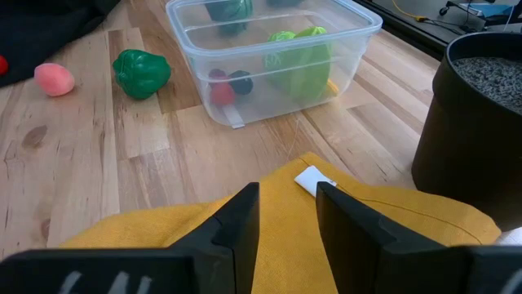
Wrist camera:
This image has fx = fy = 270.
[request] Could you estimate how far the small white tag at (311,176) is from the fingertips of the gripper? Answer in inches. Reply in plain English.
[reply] Distance from the fingertips to the small white tag at (311,176): 3.5 inches.
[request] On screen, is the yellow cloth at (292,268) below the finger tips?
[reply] Yes.
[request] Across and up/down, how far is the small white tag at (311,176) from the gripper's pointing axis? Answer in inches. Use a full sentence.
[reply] Move the gripper 0.9 inches to the right and 1.2 inches down.
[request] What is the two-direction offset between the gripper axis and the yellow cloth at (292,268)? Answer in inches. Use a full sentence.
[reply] Relative to where the gripper currently aims, the yellow cloth at (292,268) lies 0.2 inches to the right and 2.7 inches down.
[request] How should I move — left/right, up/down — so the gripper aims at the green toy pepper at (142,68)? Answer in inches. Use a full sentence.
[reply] Centering the claw on the green toy pepper at (142,68) means moving it 5.0 inches to the left and 1.5 inches up.
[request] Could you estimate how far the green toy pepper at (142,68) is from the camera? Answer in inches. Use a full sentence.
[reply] The range from the camera to the green toy pepper at (142,68) is 10.1 inches.
